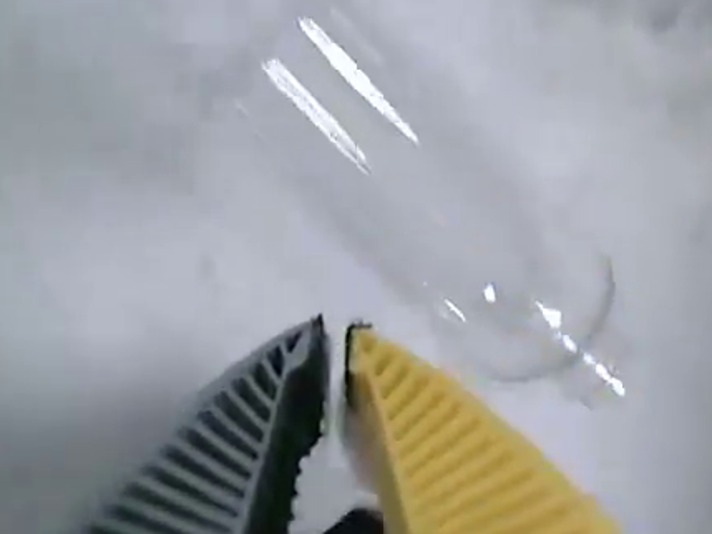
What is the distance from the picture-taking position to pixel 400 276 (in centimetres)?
20.2

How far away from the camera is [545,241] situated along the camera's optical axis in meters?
0.20

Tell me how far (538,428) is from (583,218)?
0.06 metres

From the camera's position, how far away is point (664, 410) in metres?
0.20

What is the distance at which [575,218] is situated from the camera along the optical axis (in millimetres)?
193

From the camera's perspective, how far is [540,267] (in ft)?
0.65

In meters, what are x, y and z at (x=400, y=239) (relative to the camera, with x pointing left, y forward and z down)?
(-0.012, 0.199, -0.007)

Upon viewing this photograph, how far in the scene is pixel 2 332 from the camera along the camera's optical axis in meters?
0.21

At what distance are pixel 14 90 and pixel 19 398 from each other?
8.5cm

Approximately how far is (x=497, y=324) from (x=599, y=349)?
0.03 metres

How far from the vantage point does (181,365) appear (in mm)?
212

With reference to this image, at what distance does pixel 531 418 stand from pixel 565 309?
0.108ft

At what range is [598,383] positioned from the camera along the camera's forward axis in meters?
0.20

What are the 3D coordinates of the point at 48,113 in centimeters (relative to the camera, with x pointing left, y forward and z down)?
(8.0, 19.8, -4.0)

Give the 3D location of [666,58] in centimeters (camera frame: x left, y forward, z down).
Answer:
(-7.7, 18.1, -5.2)

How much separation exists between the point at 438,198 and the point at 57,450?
130 mm

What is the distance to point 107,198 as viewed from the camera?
202 mm

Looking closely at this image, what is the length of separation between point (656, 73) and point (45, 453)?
0.641 feet
